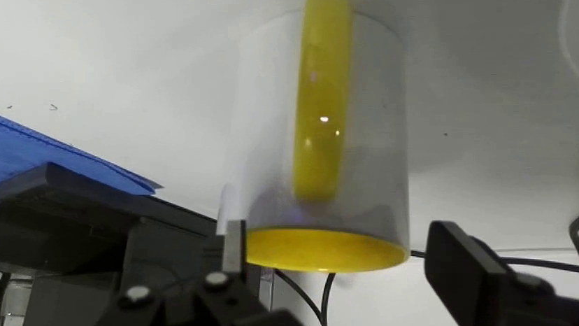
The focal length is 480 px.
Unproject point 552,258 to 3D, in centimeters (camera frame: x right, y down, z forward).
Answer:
(27.1, 10.0, 52.2)

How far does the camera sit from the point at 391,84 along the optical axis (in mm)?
202

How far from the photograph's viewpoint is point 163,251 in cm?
45.1

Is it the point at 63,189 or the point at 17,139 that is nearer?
the point at 17,139

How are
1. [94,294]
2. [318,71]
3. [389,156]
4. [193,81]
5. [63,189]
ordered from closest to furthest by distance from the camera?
[318,71], [389,156], [193,81], [63,189], [94,294]

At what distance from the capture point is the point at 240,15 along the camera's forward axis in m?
0.210

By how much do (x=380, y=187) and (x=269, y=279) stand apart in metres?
0.428

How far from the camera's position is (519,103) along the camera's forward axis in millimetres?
265

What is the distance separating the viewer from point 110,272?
42.0 centimetres

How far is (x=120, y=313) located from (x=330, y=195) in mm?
86

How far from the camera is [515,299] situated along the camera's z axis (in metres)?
0.119

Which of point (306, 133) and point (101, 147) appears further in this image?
point (101, 147)

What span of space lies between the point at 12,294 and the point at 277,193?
0.802 meters

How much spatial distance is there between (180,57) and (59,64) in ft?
0.229

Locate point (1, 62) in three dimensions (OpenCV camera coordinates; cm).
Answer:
(-15.7, -5.5, 25.1)

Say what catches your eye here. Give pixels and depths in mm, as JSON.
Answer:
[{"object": "white mug", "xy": [320, 136], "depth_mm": 158}]

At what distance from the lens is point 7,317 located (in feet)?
2.555

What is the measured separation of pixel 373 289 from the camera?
2.169ft
